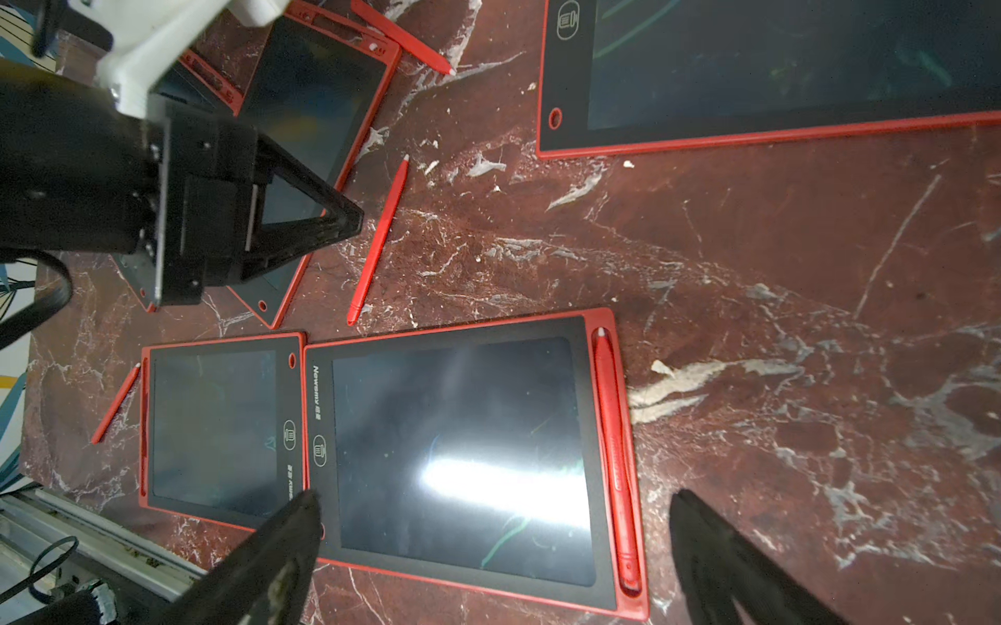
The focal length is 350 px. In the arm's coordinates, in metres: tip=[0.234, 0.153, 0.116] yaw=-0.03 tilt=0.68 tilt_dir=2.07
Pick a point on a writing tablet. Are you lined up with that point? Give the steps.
Writing tablet: at (220, 430)
Going straight down, the gripper lands at: (565, 430)
Offset right in the image ≈ -0.293 m
Offset up in the image ≈ -0.028 m
Image right, in the arm's axes = (cos(yaw), sin(yaw)) = (cos(-0.03), sin(-0.03)) = (1.000, -0.030)
Image up, in the arm's axes = (-sin(yaw), cos(yaw)) = (0.030, 1.000)
Move = offset right × image right + offset up × image up = -0.293 × (1.000, -0.030) + (-0.028) × (0.030, 1.000) = (-0.294, -0.019) m
New position = tip + move = (0.234, 0.153) + (-0.294, -0.019) = (-0.060, 0.134) m
Distance to move = √((-0.294)² + (-0.019)²) = 0.295 m
Lined up (within 0.02 m)? 0.295 ≥ 0.02, so no
